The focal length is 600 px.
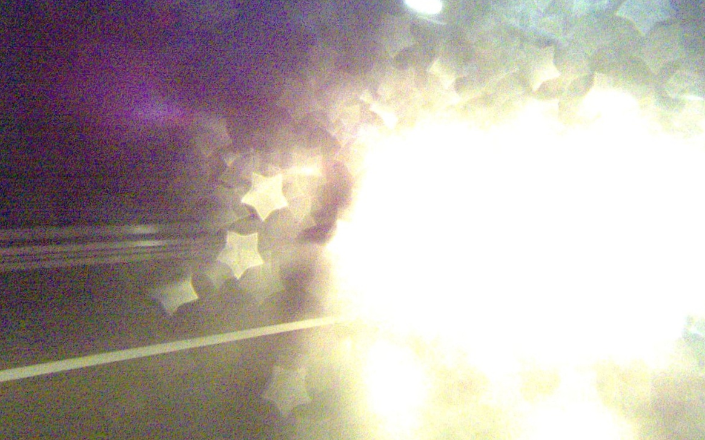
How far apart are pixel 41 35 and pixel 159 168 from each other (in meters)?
3.37

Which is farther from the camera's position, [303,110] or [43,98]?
[303,110]

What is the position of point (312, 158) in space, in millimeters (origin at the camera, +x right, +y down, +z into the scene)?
(-1123, -1673, 16942)

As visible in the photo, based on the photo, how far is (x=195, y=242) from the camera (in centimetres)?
937

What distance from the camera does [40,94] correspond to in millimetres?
12256

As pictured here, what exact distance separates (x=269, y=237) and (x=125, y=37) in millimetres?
5730

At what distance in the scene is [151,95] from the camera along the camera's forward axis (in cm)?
1252

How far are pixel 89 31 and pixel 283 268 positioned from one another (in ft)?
18.1

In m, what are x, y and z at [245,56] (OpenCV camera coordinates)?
(-2.34, -3.45, 13.06)

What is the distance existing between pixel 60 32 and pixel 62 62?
1095mm

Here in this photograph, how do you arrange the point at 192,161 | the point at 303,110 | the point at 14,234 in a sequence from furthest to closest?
1. the point at 303,110
2. the point at 192,161
3. the point at 14,234

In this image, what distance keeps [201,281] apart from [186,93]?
20.7 feet

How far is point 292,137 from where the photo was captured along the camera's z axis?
54.1 feet

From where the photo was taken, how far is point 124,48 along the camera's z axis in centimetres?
1339

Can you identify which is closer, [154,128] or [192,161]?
[154,128]

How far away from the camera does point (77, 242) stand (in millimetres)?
8416

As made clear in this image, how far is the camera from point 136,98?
12281mm

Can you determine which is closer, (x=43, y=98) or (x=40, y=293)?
(x=40, y=293)

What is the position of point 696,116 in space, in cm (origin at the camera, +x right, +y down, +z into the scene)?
(354, -102, 600)

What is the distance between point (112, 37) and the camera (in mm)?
12025

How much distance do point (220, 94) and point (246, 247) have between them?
5.74 meters

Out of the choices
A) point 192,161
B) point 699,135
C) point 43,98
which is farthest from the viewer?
point 192,161

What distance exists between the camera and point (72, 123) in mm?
11807
